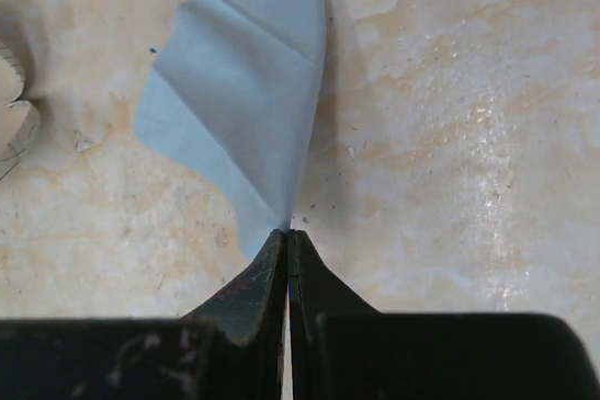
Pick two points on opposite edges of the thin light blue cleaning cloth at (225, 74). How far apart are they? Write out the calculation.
Actual span: about 7.8 cm
Opposite edges: (157, 59), (317, 95)
Apparent span = sqrt((317 - 157)^2 + (95 - 59)^2) = 164 px
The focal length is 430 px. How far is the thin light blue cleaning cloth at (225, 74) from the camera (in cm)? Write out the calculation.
Depth = focal length * actual span / apparent span = 430 * 7.8 / 164 = 20.5 cm
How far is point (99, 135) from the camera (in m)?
0.218
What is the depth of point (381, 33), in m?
0.185
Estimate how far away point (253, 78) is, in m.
0.189
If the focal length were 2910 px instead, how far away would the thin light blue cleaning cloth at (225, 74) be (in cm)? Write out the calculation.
Depth = focal length * actual span / apparent span = 2910 * 7.8 / 164 = 138.4 cm
